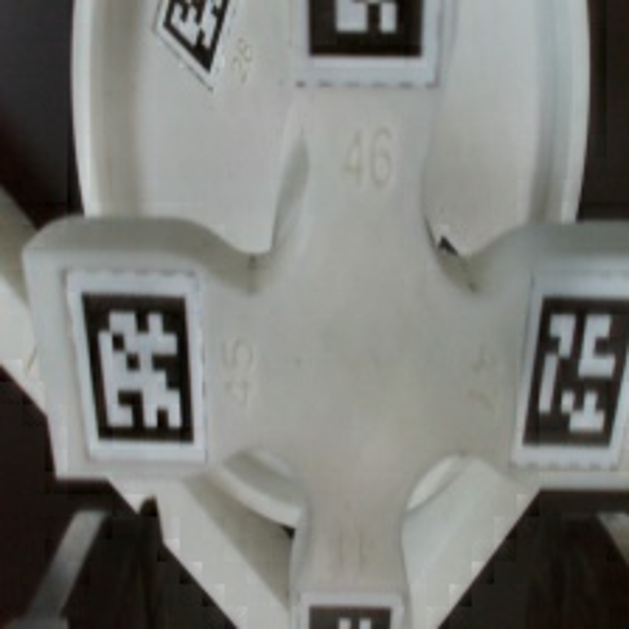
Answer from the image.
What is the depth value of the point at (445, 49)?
77 mm
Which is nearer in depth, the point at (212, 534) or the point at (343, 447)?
The point at (343, 447)
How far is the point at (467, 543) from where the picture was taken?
207 mm
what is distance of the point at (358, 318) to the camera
88 mm
